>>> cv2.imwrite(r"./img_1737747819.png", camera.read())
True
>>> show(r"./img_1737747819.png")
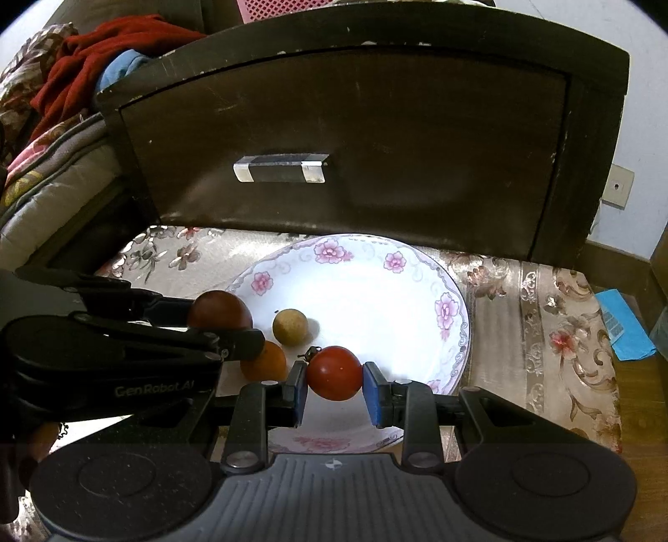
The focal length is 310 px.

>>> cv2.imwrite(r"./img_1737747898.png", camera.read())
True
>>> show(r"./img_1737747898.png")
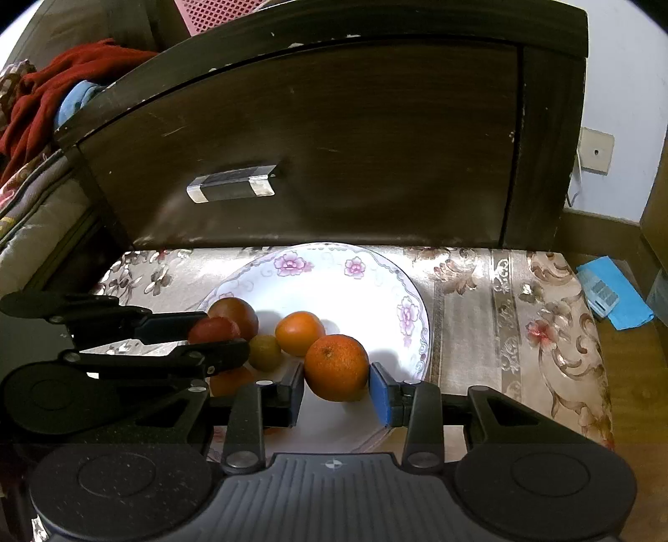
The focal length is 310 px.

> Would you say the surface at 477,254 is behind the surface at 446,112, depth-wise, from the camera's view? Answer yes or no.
yes
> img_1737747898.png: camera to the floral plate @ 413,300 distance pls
about 19.2 centimeters
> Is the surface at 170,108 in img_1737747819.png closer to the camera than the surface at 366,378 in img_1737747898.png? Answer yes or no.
no
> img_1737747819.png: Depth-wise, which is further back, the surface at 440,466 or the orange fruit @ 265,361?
the orange fruit @ 265,361
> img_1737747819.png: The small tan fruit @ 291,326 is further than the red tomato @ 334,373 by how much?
about 8.0 centimeters
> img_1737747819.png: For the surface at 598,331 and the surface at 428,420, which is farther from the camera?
the surface at 598,331
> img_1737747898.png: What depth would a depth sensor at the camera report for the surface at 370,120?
about 18.7 centimeters
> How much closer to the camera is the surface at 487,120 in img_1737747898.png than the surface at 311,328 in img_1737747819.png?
6.9 centimeters
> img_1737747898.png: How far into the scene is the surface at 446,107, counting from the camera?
about 16.4 centimeters
